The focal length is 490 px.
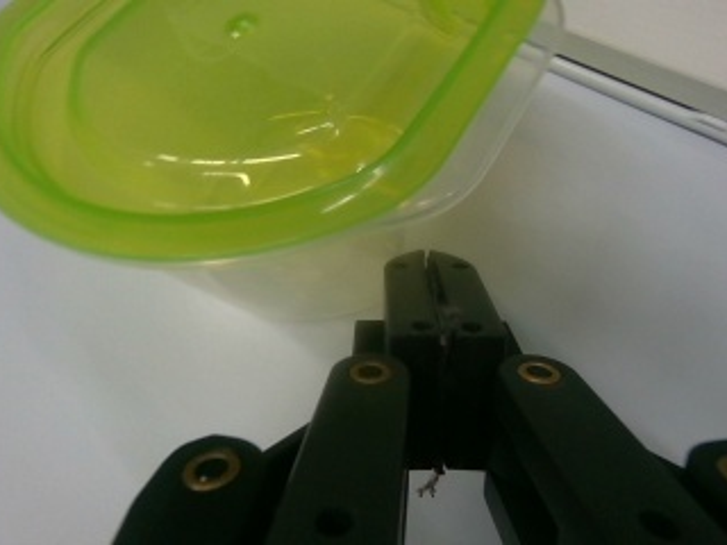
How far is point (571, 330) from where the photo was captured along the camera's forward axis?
0.116 metres

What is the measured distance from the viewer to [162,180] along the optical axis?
156 millimetres

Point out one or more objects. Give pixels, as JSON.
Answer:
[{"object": "bright green lid", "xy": [237, 126]}]

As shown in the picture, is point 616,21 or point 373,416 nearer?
point 373,416

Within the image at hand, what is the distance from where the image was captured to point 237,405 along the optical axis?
0.121 metres

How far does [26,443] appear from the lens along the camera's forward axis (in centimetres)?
12.5

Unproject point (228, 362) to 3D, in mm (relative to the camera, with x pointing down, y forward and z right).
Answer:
(23, 127, -34)

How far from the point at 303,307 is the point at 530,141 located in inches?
3.22

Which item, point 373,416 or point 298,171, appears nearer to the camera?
point 373,416

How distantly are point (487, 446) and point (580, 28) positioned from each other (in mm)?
127

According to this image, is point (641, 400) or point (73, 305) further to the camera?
point (73, 305)

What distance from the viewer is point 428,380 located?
7.7cm

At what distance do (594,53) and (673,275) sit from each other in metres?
0.070

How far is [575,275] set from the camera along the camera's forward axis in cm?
12.2

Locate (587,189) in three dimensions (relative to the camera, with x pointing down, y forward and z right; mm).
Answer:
(-23, 134, 61)

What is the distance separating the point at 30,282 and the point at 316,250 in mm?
93

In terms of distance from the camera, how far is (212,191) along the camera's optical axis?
5.77 inches

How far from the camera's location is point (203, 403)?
0.402 ft
